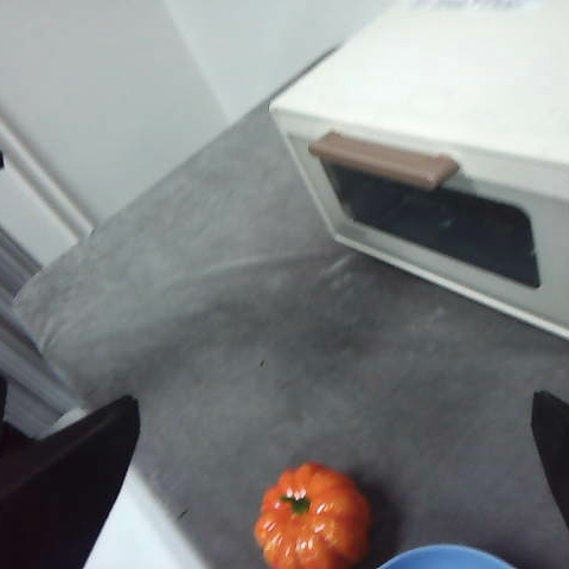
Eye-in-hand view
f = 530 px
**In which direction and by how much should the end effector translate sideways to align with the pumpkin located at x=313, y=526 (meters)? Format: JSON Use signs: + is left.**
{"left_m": 0.015}

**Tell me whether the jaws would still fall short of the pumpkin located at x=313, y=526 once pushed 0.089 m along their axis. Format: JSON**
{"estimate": true}

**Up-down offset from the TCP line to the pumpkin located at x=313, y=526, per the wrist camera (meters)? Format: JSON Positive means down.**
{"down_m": 0.214}

